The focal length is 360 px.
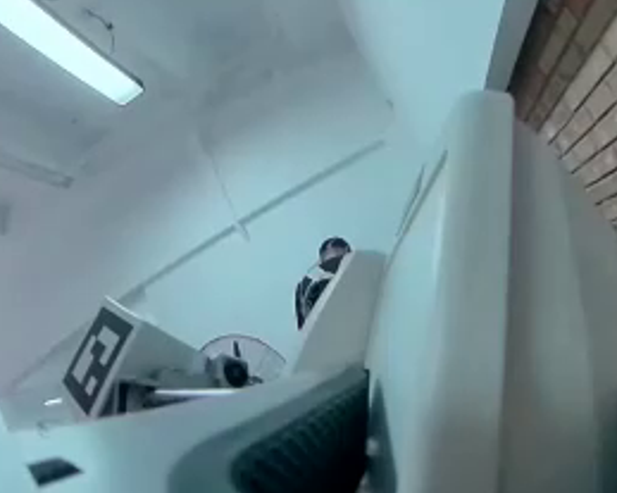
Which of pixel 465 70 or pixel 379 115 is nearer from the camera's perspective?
pixel 465 70

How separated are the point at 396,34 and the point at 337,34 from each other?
5.370 ft

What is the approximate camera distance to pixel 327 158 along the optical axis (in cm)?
267.7

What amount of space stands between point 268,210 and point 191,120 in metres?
1.10

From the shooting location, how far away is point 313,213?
267.7 centimetres

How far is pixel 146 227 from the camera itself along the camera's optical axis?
3.21 metres

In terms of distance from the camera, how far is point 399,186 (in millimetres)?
2462

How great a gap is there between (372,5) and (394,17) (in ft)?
1.05

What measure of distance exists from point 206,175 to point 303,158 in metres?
0.83

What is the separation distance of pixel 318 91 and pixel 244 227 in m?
1.17

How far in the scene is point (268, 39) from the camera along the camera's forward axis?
2.62 m

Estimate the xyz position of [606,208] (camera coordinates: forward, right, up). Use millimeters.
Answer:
(707, 752, 83)

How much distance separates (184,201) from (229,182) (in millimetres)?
431

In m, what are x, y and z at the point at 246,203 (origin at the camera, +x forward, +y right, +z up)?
(2.875, -0.467, 0.313)

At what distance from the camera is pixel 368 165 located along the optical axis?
256.4cm

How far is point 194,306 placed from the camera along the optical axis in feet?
9.75

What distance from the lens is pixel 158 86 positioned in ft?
8.97

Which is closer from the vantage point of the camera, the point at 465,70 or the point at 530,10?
the point at 530,10

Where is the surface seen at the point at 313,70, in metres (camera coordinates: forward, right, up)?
(2.810, -0.038, 1.395)

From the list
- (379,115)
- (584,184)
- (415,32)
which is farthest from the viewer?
(379,115)

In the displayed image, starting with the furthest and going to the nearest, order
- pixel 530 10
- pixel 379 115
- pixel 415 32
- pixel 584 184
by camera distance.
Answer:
1. pixel 379 115
2. pixel 415 32
3. pixel 584 184
4. pixel 530 10

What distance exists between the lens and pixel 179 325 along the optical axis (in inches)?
118.28
